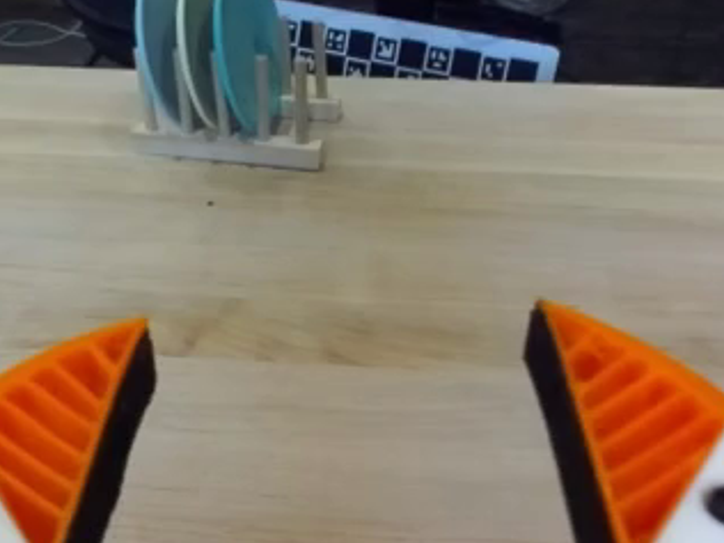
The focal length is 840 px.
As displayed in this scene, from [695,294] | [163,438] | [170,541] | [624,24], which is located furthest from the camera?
[624,24]

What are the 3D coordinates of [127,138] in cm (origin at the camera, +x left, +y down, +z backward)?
(16.0, -9.0, -56.4)

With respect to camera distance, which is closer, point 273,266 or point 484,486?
point 484,486

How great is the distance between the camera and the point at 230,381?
39.2cm

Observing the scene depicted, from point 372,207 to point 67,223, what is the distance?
0.181 metres

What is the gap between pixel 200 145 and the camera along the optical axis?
0.539 meters

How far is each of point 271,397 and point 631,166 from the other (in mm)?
304

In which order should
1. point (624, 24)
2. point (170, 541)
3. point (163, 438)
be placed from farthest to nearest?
point (624, 24), point (163, 438), point (170, 541)

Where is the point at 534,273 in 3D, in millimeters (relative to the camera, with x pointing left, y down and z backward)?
(-94, 1, -464)

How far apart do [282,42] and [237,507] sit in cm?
33.9

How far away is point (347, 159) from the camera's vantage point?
554mm

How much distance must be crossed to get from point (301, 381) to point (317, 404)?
17mm

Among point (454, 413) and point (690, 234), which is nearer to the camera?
point (454, 413)

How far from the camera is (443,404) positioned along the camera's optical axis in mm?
386

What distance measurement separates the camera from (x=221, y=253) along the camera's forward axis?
1.537ft

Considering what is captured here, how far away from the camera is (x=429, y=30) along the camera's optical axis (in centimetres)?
150.8

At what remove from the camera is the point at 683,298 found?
453 mm

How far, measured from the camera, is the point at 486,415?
38.3cm

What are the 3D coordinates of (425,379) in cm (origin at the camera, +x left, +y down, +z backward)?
(-2.9, 5.1, -39.9)

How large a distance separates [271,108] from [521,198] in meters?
0.170

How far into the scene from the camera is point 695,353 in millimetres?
420

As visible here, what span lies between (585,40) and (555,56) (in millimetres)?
1559
